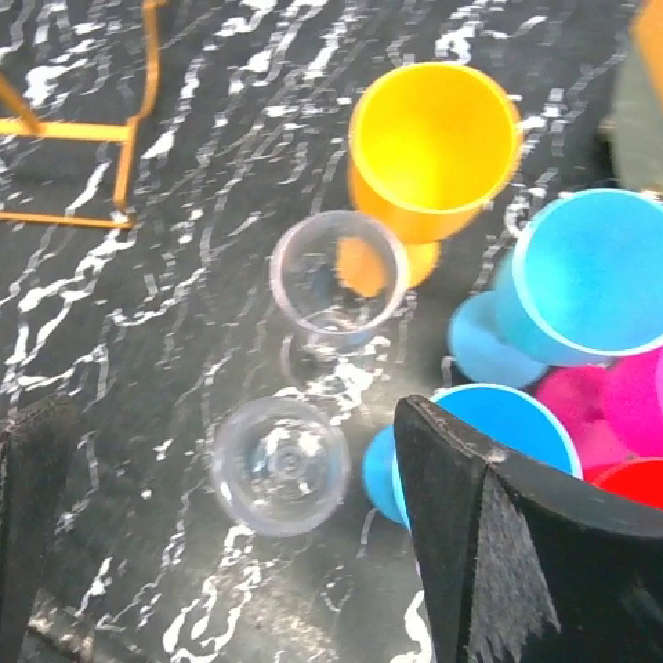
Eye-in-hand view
The approach-axis offset between the TCP and the yellow goblet @ [437, 118] is 22.8 centimetres.
The left/right gap between the gripper fingers and the yellow goblet @ [437, 118] measures 10.8 centimetres right.
